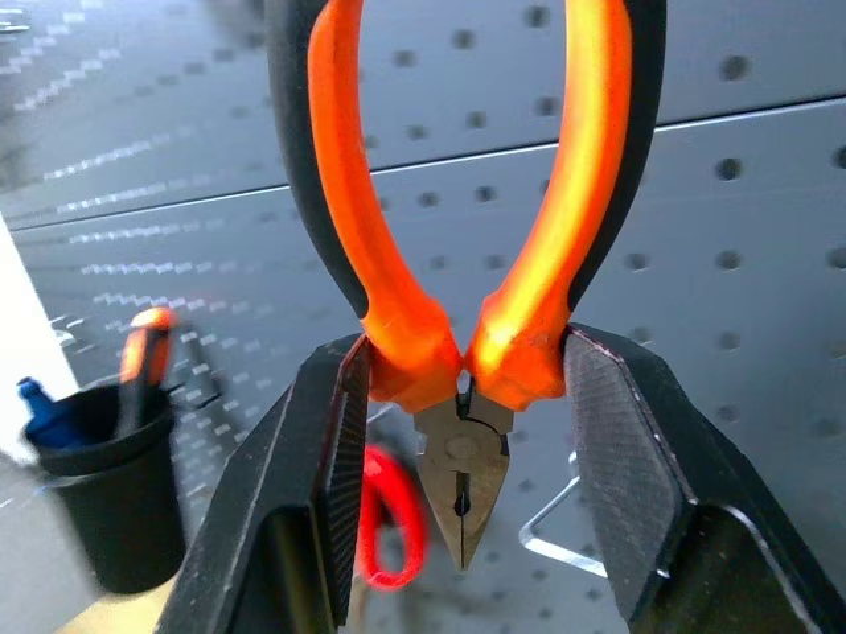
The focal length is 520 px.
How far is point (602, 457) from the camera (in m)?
0.079
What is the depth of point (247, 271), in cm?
30.7
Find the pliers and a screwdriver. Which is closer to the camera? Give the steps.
Pliers: pixel (615, 36), depth ≈ 6.3 cm
Screwdriver: pixel (146, 357), depth ≈ 34.4 cm
Compare the depths: 6.3 < 34.4
Closer: pliers
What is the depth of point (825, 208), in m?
0.140
